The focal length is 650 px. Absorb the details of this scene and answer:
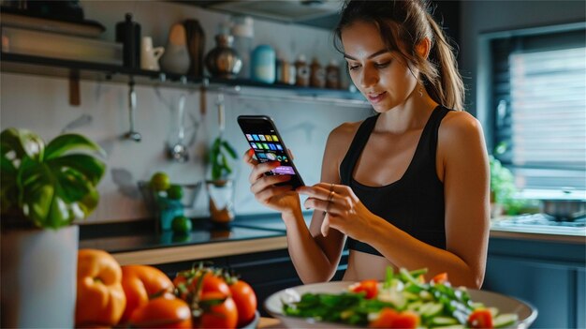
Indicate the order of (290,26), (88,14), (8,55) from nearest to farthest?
(8,55) → (88,14) → (290,26)

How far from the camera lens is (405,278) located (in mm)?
943

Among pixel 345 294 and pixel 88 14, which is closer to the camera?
pixel 345 294

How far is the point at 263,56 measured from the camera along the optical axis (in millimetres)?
3217

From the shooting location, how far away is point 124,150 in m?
2.94

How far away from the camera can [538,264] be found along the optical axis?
120 inches

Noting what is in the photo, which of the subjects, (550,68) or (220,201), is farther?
(550,68)

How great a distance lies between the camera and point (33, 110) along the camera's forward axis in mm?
2666

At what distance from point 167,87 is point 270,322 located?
7.03 feet

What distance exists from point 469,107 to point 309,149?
3.26 ft

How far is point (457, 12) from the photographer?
3855mm

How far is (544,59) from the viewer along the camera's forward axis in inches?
146

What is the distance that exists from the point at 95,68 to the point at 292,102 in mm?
1331

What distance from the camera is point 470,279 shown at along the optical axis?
135 centimetres

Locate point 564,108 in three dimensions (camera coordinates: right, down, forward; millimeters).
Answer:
(1519, -315, 3629)

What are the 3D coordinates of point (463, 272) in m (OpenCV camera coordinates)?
(0.35, 0.22, 1.34)

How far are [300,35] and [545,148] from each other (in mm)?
1543

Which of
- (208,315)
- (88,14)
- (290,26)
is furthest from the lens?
(290,26)

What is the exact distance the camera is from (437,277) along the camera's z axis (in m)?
0.97

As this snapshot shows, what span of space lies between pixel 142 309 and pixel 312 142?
2.93m

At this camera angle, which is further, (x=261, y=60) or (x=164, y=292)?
(x=261, y=60)

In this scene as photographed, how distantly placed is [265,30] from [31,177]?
2758mm

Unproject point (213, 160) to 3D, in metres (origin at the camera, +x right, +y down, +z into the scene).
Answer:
(-0.39, -0.02, 3.20)
